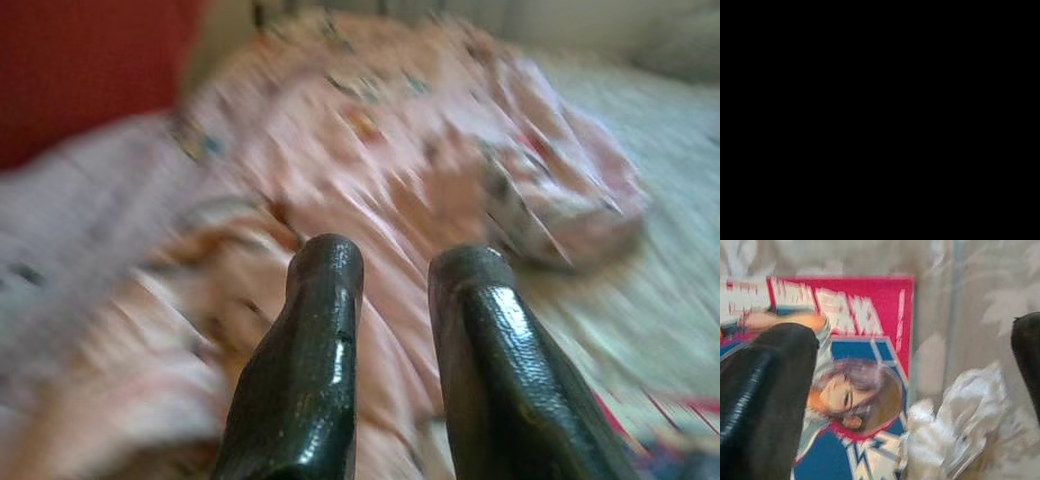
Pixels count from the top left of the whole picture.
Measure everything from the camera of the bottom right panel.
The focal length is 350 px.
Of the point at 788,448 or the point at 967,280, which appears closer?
the point at 788,448

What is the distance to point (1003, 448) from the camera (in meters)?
0.194

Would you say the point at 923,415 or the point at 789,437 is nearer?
the point at 789,437

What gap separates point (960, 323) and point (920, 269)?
0.054 meters

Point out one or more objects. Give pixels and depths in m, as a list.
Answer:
- comic book [846, 394]: 0.214 m
- crumpled white wrapper [949, 433]: 0.199 m

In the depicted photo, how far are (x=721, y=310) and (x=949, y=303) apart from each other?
0.161 metres

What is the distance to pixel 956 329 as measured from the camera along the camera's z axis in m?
0.230

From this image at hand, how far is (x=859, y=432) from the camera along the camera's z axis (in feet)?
0.663

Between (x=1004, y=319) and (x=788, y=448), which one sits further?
(x=1004, y=319)

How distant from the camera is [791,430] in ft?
0.273

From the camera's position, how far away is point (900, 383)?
0.697 feet

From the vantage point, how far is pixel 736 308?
0.260 m

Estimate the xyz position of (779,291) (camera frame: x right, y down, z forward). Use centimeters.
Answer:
(-7.3, -5.0, 26.1)

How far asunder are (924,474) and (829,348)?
0.321ft

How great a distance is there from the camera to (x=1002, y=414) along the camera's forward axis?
20.1cm

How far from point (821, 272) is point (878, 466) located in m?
0.152

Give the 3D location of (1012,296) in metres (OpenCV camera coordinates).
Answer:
(0.091, -0.044, 0.235)

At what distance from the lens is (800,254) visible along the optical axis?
0.283m
